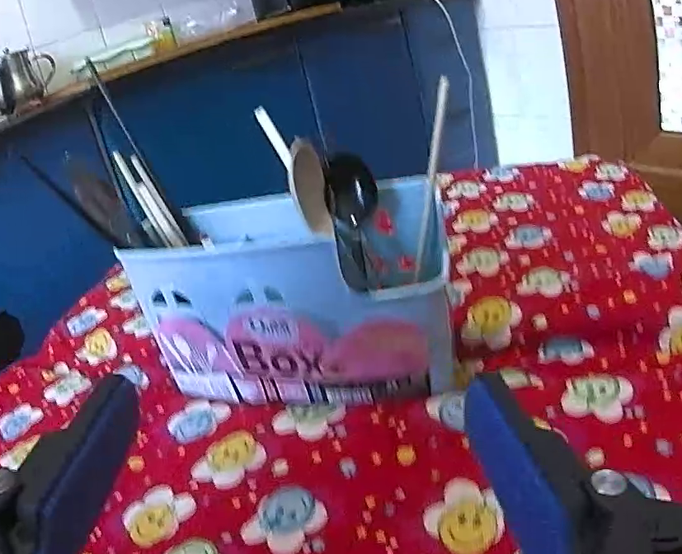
Is the spot at (119,98) more distant from the camera than 500 millimeters? Reply YES or NO. Answer: YES.
Depth to the spot at (190,274), please. Answer: About 273 millimeters.
Does the camera see the spot at (505,477) from a shorter distance than the spot at (35,218)? Reply YES or NO. Answer: YES.
Let me know the depth of the spot at (10,26). Answer: About 951 millimeters.
What depth does the camera see the spot at (515,146) at? Answer: About 1617 millimeters.
